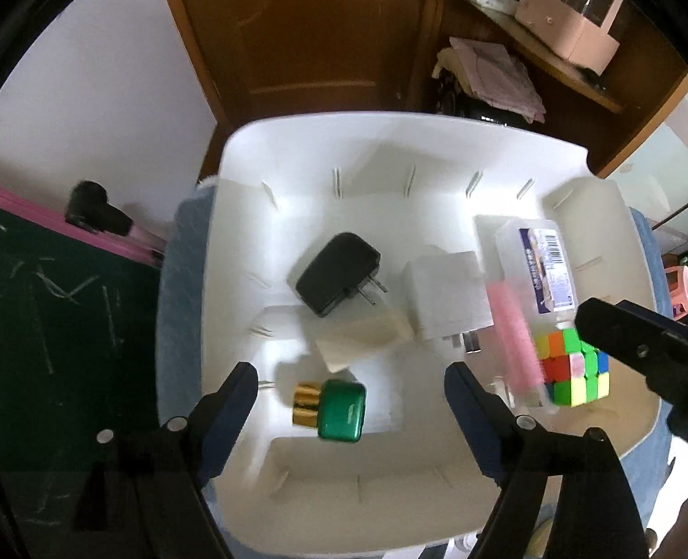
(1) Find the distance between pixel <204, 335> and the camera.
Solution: About 11.2 cm
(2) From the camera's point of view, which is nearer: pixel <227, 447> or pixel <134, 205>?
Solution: Pixel <227, 447>
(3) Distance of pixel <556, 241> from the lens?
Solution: About 18.2 cm
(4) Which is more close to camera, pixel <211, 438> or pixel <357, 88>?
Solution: Pixel <211, 438>
